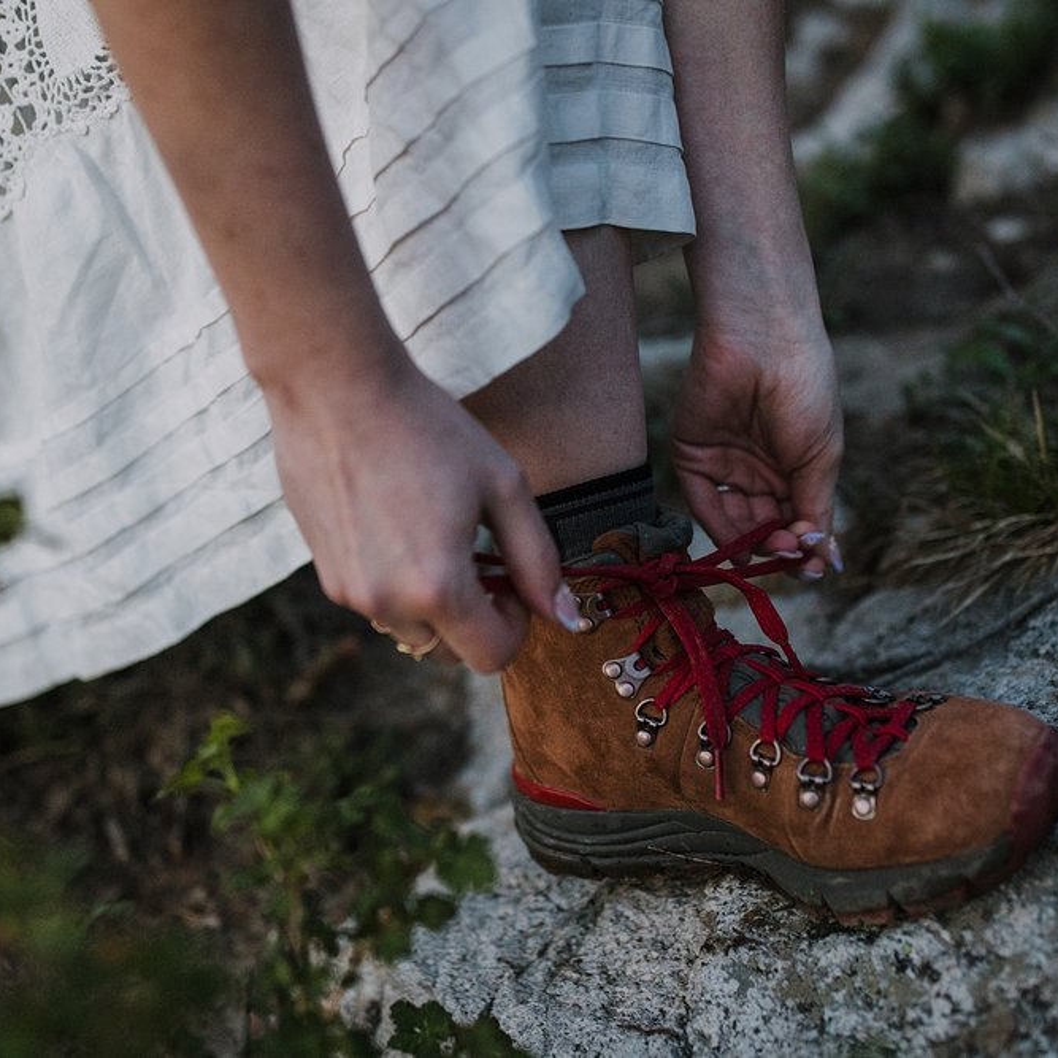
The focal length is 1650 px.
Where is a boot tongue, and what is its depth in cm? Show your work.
Location: (701, 609)
Edge pixels: (622, 527), (838, 762)
Span in pixels = sqrt((838 - 622)^2 + (762 - 527)^2) = 319 px
Physical span ≈ 15.1 cm
Depth = focal length * physical span / span in pixels = 1650 * 15.1 / 319 = 78.1 cm
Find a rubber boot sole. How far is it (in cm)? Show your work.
Location: (746, 852)
Edge pixels: (517, 828), (1012, 871)
Span in pixels = sqrt((1012 - 517)^2 + (871 - 828)^2) = 497 px
Physical span ≈ 23.8 cm
Depth = focal length * physical span / span in pixels = 1650 * 23.8 / 497 = 79.0 cm
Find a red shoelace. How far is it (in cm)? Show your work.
Location: (763, 663)
Edge pixels: (497, 559), (881, 771)
Span in pixels = sqrt((881 - 497)^2 + (771 - 559)^2) = 439 px
Physical span ≈ 20.4 cm
Depth = focal length * physical span / span in pixels = 1650 * 20.4 / 439 = 76.7 cm
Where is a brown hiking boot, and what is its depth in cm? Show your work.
Location: (760, 749)
Edge pixels: (508, 673), (1046, 835)
Span in pixels = sqrt((1046 - 508)^2 + (835 - 673)^2) = 562 px
Physical span ≈ 26.0 cm
Depth = focal length * physical span / span in pixels = 1650 * 26.0 / 562 = 76.3 cm
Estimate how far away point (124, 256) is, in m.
0.826
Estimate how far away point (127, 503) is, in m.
0.874
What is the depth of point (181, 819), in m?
1.077
